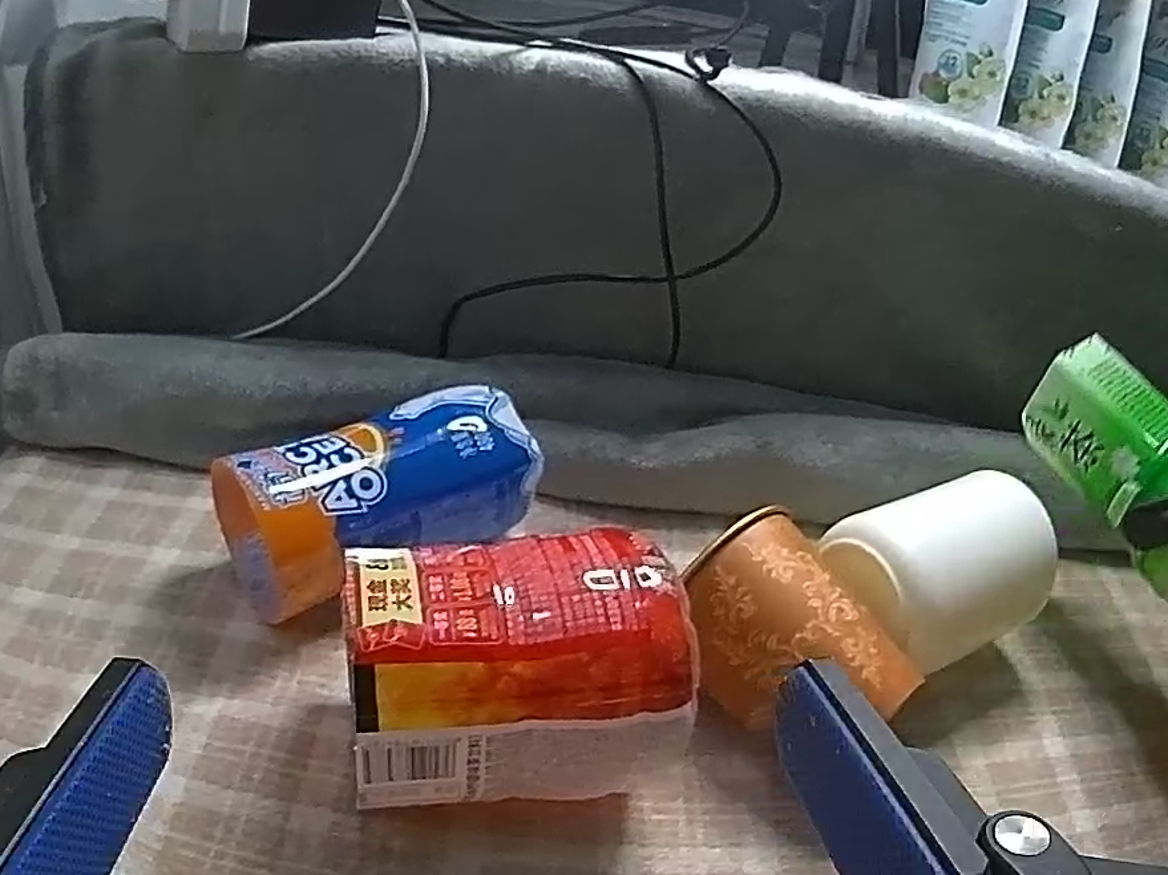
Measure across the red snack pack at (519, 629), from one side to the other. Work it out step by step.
Physical size ~ 7.4 cm
Opposite edges: (512, 540), (532, 796)
Apparent size = sqrt((532 - 512)**2 + (796 - 540)**2) = 257 px
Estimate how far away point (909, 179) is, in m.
0.333
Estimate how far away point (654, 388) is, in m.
0.386
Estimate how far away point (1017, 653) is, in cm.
30.6
